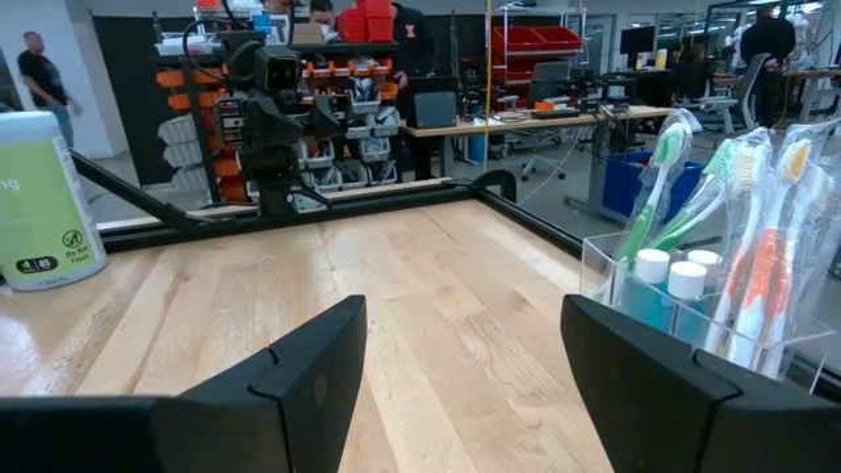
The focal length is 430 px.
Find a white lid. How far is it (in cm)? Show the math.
Position in the image: (687, 275)
Endpoints: (684, 299), (689, 261)
Span in pixels = sqrt((689 - 684)^2 + (299 - 261)^2) = 38 px
Physical span: about 2.8 cm
Depth = focal length * physical span / span in pixels = 430 * 2.8 / 38 = 31.7 cm
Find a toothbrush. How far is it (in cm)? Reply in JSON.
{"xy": [793, 162], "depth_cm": 28.7}
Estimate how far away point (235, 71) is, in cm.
56.6
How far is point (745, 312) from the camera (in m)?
0.27
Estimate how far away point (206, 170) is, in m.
2.47
